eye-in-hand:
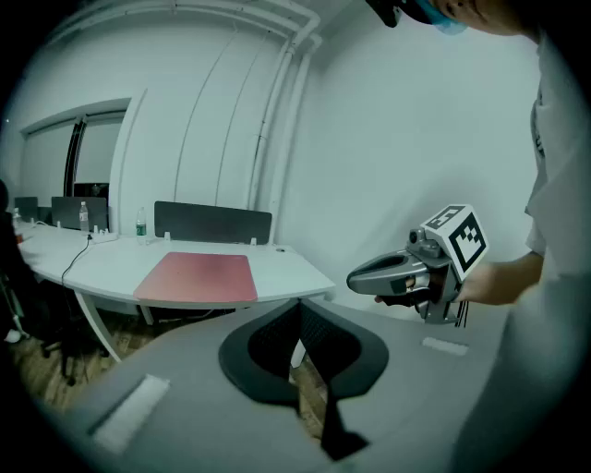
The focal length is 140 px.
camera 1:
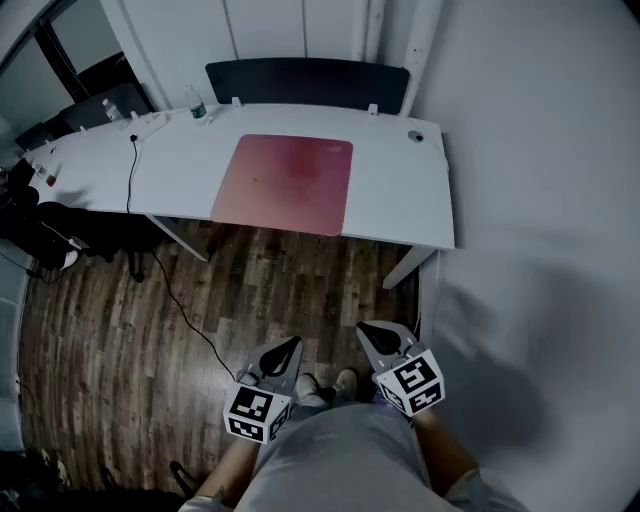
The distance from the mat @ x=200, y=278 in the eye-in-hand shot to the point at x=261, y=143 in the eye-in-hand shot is 935 millimetres.
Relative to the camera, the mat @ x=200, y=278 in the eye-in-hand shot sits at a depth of 479 millimetres.
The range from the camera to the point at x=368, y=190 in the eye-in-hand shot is 602 millimetres.
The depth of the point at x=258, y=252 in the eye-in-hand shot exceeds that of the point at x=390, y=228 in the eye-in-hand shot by 365 millimetres.
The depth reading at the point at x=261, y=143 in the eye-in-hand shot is 887 millimetres.
